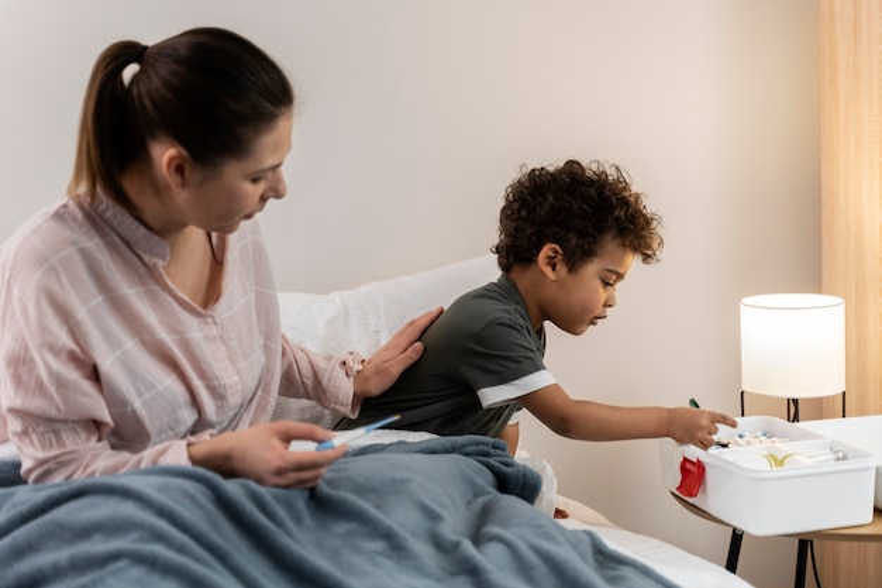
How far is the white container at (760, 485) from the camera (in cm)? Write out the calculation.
Opposite edges: (661, 476), (876, 476)
Physical size ≈ 33.8 cm
Size in the image = 876 - 661 = 215 px
Focal length ≈ 1150 px
Distance = focal length × physical size / size in the image = 1150 × 33.8 / 215 = 180.8 cm
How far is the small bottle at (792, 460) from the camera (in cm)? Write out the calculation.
Opposite edges: (724, 458), (845, 455)
Physical size ≈ 19.8 cm
Size in the image = √((845 - 724)² + (458 - 455)²) = 121 px
Distance = focal length × physical size / size in the image = 1150 × 19.8 / 121 = 188.2 cm
